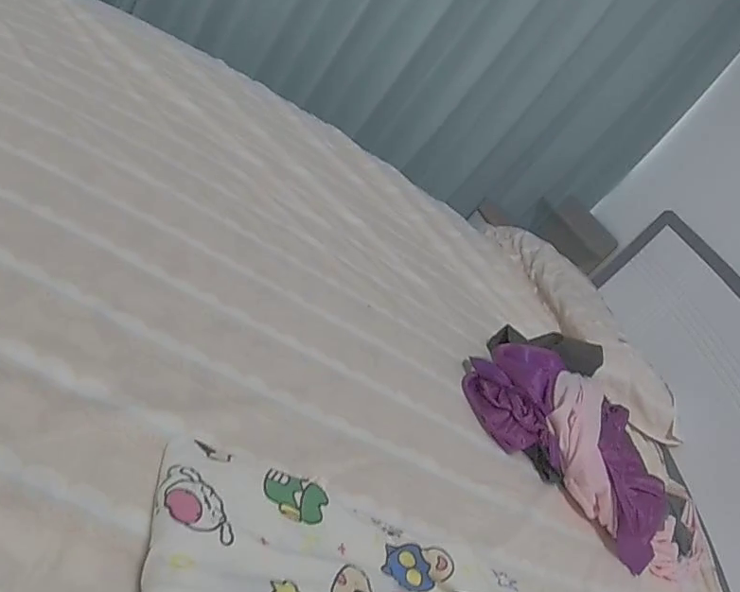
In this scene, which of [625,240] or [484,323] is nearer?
[484,323]

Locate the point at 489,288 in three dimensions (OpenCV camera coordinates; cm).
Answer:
(26.0, -1.8, 110.2)

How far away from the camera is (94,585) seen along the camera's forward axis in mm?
195

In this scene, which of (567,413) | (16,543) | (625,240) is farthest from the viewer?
(625,240)

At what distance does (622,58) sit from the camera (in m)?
1.626

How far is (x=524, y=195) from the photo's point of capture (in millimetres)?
1963

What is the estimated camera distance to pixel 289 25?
1401 millimetres

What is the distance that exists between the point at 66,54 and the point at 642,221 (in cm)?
178.9

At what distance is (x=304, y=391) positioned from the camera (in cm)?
43.3

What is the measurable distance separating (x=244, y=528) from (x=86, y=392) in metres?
0.137

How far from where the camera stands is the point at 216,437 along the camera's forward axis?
0.328 m

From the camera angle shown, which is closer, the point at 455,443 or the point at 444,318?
the point at 455,443

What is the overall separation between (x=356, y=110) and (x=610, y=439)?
1263 millimetres

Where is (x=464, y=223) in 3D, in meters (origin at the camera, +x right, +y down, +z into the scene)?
(0.264, -0.201, 1.421)

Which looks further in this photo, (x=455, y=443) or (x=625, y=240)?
(x=625, y=240)

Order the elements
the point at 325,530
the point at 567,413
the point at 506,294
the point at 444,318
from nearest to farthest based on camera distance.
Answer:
1. the point at 325,530
2. the point at 567,413
3. the point at 444,318
4. the point at 506,294

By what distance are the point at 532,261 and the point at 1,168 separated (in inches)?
53.08

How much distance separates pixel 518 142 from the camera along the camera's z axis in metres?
1.754

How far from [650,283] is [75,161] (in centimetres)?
163.5

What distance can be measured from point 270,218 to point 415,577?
1.532 ft

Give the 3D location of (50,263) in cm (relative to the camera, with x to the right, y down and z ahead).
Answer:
(-24.6, -3.3, 33.2)

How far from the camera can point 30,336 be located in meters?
0.275

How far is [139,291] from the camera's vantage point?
14.94 inches
